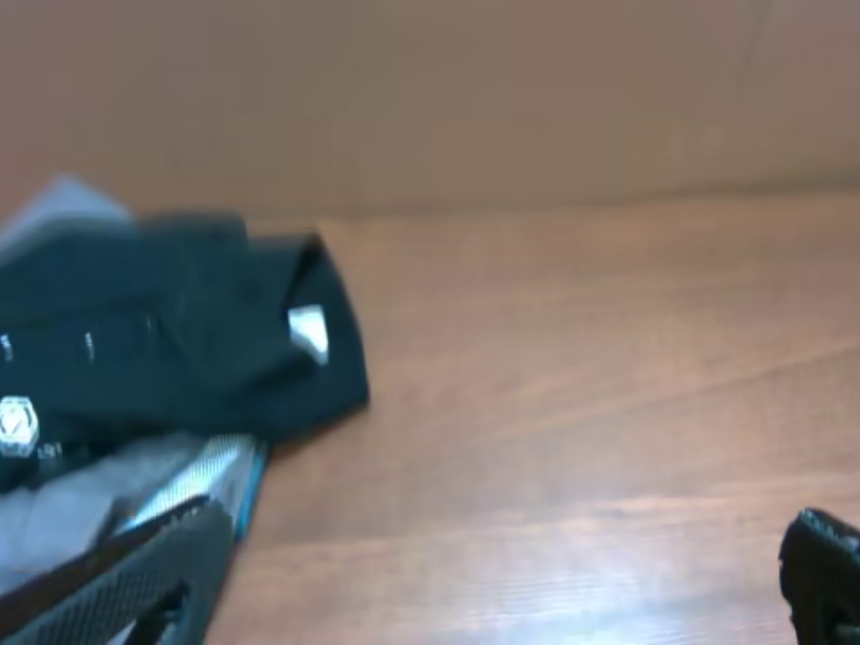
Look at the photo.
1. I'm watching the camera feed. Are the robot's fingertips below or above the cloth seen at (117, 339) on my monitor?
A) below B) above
A
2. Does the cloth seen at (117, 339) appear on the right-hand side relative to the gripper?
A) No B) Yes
A
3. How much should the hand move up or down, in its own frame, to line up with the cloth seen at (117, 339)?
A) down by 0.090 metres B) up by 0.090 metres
A
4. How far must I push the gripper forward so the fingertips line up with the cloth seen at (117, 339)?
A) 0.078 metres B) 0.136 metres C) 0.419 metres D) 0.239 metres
D
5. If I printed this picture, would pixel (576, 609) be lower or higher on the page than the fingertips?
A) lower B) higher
A
